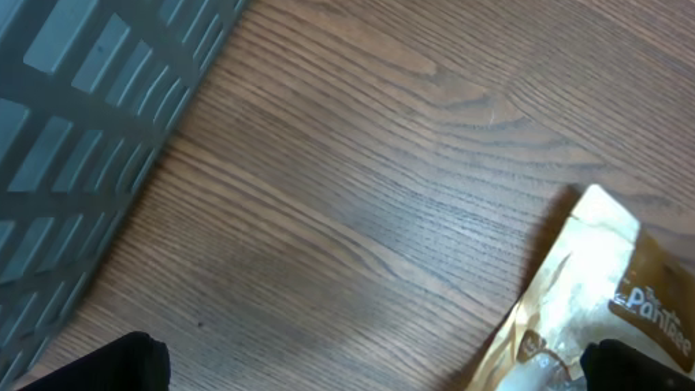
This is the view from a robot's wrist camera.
[INFO] the grey slatted basket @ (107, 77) along-axis offset from the gripper tips: 9.3 cm
[INFO] the grey slatted basket horizontal side vs hand: Left
[INFO] in-hand camera vertical offset from the tool axis to the grey slatted basket: Up: 4.3 cm
